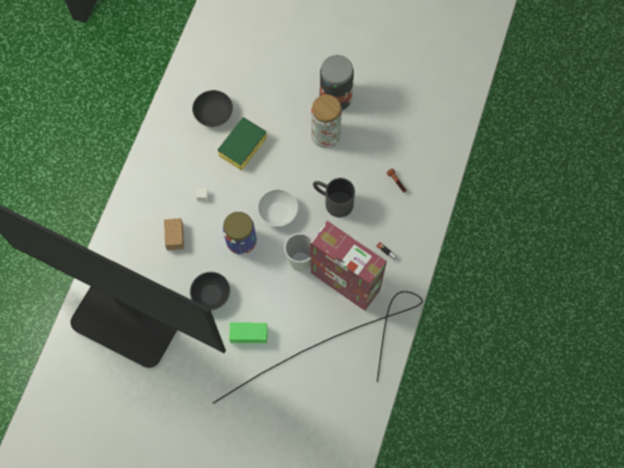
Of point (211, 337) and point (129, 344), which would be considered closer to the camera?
point (211, 337)

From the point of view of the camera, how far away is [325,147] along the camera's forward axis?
2.18 metres

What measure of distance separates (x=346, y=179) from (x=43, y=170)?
1354 mm

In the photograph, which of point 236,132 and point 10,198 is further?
point 10,198

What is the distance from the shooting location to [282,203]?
2134mm

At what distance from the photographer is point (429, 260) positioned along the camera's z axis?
2.09 metres

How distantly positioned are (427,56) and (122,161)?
1202 millimetres

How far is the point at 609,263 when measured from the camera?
9.584 feet

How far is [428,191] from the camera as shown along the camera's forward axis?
7.045ft

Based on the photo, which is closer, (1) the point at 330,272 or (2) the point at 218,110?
(1) the point at 330,272

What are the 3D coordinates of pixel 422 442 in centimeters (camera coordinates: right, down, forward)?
(32.3, 60.8, 273.4)

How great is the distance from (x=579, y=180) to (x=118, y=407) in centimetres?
172.8

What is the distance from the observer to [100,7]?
3248mm

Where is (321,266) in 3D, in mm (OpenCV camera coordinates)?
(20, 69, 1981)

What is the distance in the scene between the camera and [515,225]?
2.97 m

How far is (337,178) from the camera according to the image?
2.07 m

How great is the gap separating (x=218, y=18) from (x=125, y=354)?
863mm
